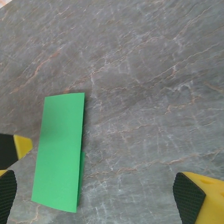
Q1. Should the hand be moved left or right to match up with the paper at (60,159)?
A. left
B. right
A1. A

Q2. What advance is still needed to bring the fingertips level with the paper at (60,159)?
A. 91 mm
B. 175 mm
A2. B

